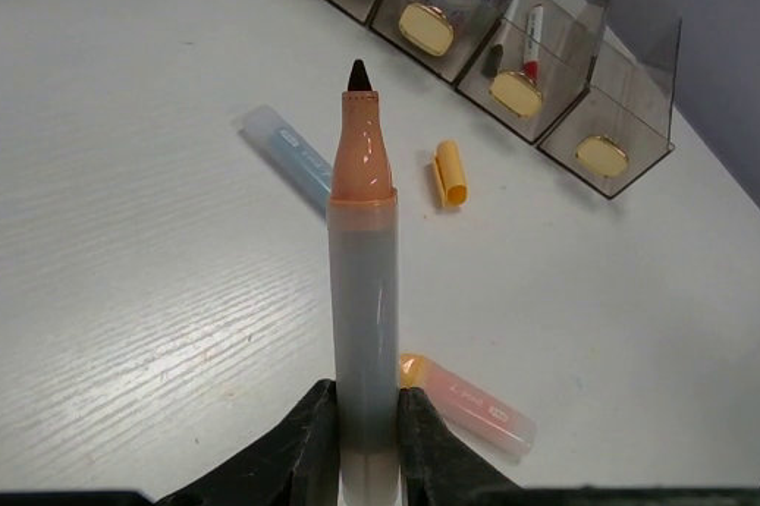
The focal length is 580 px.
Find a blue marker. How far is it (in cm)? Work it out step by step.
Position in the image: (273, 137)
Endpoints: (281, 170), (308, 144)
Apparent size = sqrt((308 - 281)^2 + (170 - 144)^2) = 37 px
Physical size ≈ 2.2 cm
Distance from the camera = focal length * physical size / apparent size = 580 * 2.2 / 37 = 34.5 cm
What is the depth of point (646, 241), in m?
0.468
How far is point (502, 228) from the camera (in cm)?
39.9
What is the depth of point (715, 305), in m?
0.472
